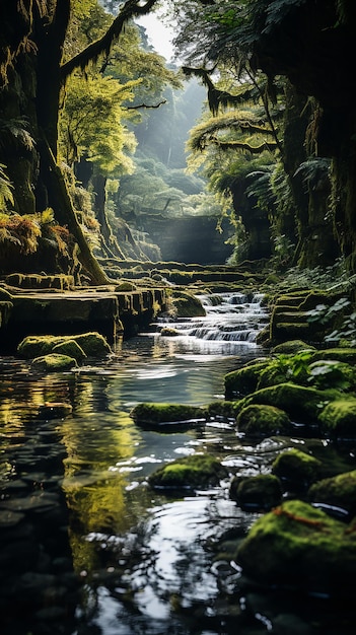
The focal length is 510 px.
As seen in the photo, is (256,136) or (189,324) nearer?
(189,324)

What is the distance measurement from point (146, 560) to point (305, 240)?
1782cm

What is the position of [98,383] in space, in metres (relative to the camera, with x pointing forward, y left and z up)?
(7.50, 1.17, -0.98)

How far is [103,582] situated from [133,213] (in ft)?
165

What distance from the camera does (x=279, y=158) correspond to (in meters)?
23.8

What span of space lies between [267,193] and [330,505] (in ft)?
86.5

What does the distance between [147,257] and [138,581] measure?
47653 mm

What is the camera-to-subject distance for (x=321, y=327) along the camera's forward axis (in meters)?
10.5

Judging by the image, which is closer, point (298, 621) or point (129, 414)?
point (298, 621)

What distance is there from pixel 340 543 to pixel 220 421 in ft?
9.87

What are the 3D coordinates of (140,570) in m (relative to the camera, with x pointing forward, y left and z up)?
(2.60, 0.19, -1.29)

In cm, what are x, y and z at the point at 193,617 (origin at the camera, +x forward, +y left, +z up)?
(224, -7, -132)

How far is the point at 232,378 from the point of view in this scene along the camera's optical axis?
22.4 ft

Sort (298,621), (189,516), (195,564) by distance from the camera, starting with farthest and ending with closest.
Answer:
(189,516) → (195,564) → (298,621)

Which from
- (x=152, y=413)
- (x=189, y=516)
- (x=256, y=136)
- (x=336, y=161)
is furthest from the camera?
(x=256, y=136)

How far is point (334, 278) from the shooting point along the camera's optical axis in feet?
49.0

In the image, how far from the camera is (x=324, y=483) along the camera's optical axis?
335cm

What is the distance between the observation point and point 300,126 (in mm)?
19891

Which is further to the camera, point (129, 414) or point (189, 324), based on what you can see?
point (189, 324)

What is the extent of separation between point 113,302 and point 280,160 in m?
15.1

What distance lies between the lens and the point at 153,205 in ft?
167

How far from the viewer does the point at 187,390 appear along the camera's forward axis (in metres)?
7.12

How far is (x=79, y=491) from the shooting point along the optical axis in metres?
3.56
